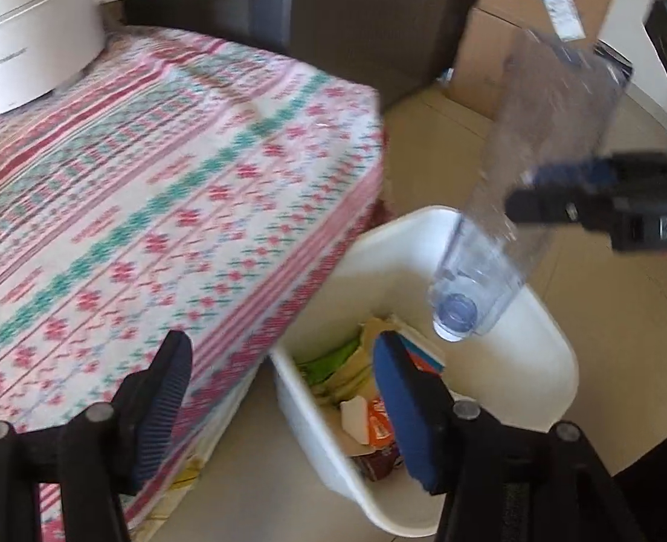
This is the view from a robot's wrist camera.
For my depth test, please say which of the part-filled white bin located at [545, 348] and the point at [393, 107] is the farther object.
The point at [393, 107]
Estimate the distance from the camera to the point at [353, 140]. No need to be exact. Write numbers in words.
Two hundred seventy-seven millimetres
Do you think the desk located at [115, 203] or the point at [85, 59] is closer to the camera?
The desk located at [115, 203]
